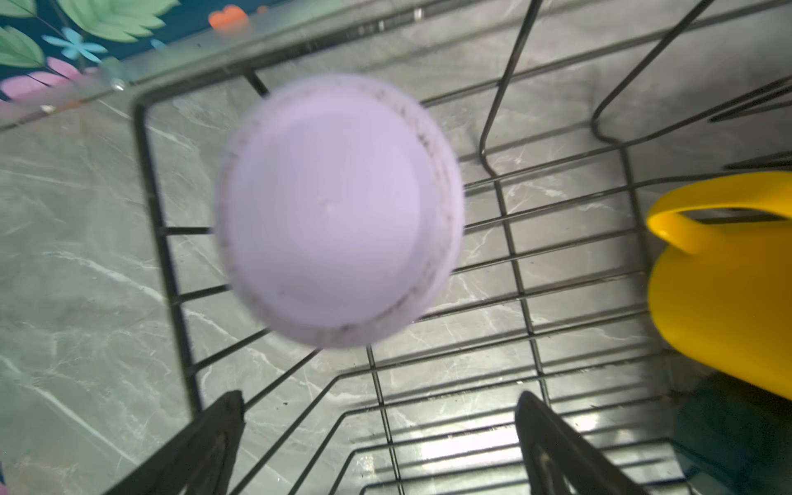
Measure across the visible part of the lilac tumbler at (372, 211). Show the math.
Physical span ≈ 5.8 cm
Opposite edges: (213, 211), (465, 211)
Span in pixels = 465 − 213 = 252 px
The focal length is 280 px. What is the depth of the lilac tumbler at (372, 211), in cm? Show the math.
Distance from the camera = focal length × physical span / span in pixels = 280 × 5.8 / 252 = 6.4 cm
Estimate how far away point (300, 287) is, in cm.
6.3
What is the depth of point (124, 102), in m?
0.237
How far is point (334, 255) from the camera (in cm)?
6.2
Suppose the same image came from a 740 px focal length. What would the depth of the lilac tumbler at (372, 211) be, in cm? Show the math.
Distance from the camera = focal length × physical span / span in pixels = 740 × 5.8 / 252 = 17.0 cm
